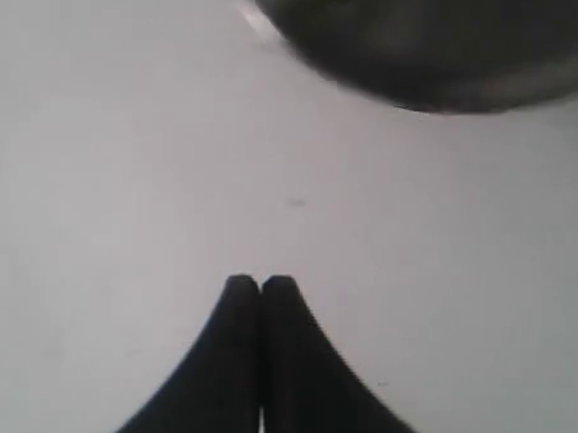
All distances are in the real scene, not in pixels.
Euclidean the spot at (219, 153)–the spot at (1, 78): 0.111 m.
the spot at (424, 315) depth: 0.327 m.
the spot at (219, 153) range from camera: 0.306 m.
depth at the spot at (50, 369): 0.318 m.
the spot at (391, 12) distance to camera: 0.309 m.
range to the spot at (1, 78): 0.295 m.
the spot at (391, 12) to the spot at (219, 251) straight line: 0.146 m.
